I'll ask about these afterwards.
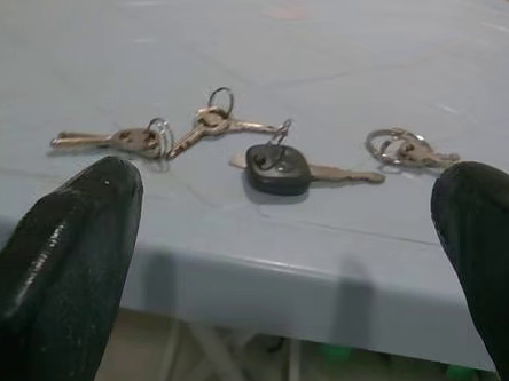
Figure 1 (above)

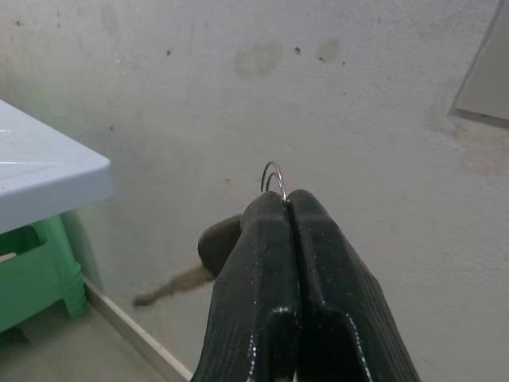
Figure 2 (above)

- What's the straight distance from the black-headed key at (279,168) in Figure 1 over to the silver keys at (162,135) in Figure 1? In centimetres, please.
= 6.7
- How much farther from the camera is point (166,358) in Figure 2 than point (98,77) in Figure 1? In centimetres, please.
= 50.4
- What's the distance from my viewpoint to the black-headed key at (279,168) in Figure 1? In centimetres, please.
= 22.0
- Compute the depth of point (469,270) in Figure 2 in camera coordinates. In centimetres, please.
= 31.7
